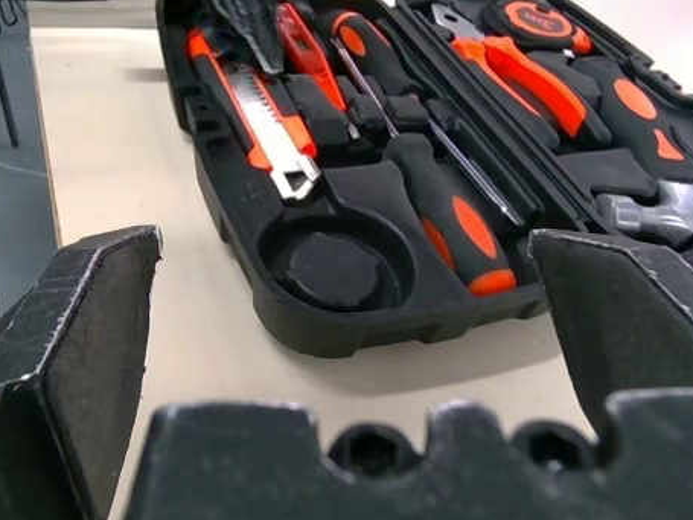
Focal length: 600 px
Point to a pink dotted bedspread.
There isn't a pink dotted bedspread in this view.
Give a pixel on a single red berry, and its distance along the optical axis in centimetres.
I can't find the single red berry in this picture.
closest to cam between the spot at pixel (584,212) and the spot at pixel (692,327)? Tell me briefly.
That would be the spot at pixel (692,327).
